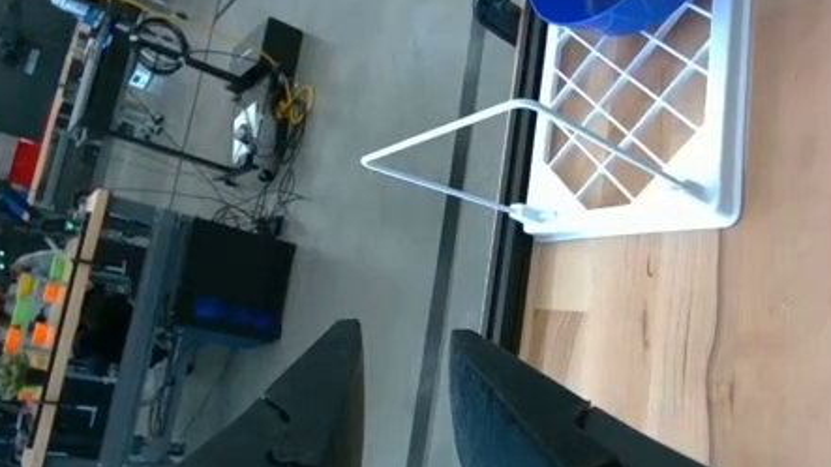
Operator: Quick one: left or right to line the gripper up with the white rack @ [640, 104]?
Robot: right
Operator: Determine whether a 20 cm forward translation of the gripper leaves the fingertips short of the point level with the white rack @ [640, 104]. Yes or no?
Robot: yes
